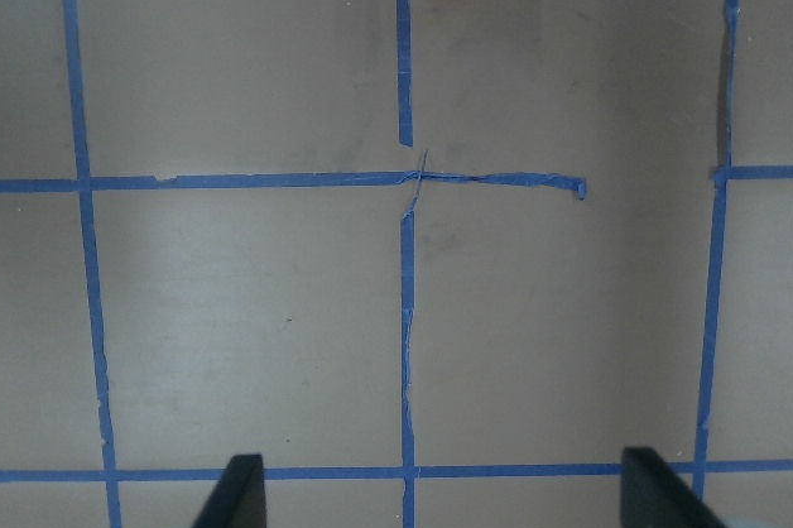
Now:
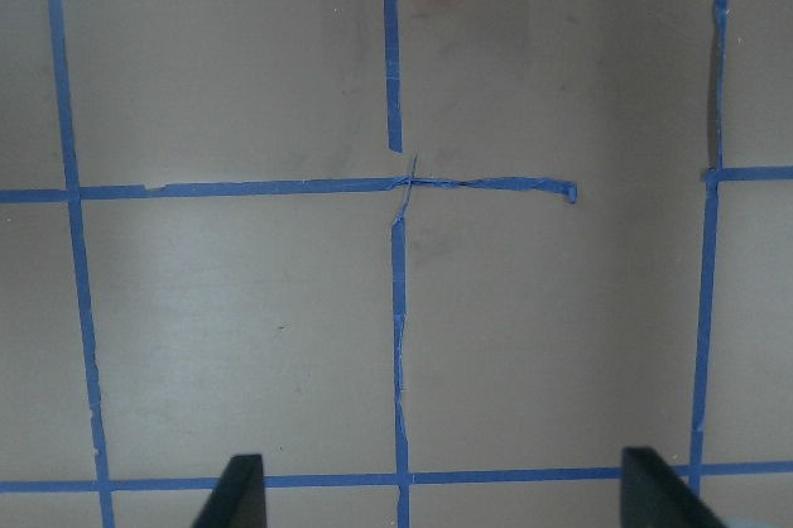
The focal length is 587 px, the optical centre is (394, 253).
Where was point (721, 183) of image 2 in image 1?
[730, 182]
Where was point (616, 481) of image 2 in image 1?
[618, 480]
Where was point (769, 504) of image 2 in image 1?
[773, 502]
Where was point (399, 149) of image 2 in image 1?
[409, 143]
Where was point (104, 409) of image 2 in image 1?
[111, 399]
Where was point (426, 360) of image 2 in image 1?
[433, 354]
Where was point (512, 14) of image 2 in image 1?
[523, 10]
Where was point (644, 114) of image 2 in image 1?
[654, 111]
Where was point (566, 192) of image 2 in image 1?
[575, 188]
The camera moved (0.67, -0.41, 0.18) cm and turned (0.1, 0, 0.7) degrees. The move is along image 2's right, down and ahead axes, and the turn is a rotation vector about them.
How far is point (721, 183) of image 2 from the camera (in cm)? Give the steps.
In image 1: (730, 182)
Lens distortion: small
Corrected for the turn = (730, 182) rotated by (-0.1, 0, -0.7) degrees = (729, 179)
Shift in x = 729 − 721 = 8 px, too small to triangulate
Depth ≈ 43.9 cm
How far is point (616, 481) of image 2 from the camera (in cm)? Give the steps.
In image 1: (618, 480)
Lens distortion: small
Corrected for the turn = (618, 480) rotated by (-0.1, 0, -0.7) degrees = (621, 478)
Shift in x = 621 − 616 = 5 px, too small to triangulate
Depth ≈ 47.6 cm
